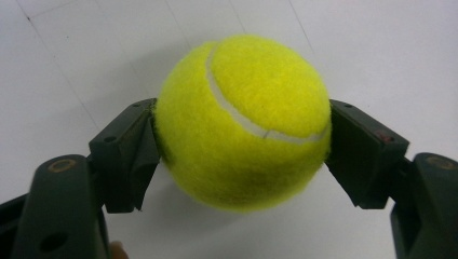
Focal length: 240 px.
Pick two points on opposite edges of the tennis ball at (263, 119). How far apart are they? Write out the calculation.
True size ≈ 7.2 cm
Edges: (159, 140), (330, 106)
Size in pixels = √((330 − 159)² + (140 − 106)²) = 174 px
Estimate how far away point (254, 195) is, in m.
0.087
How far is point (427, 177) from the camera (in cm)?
6.6
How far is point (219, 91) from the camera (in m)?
0.082
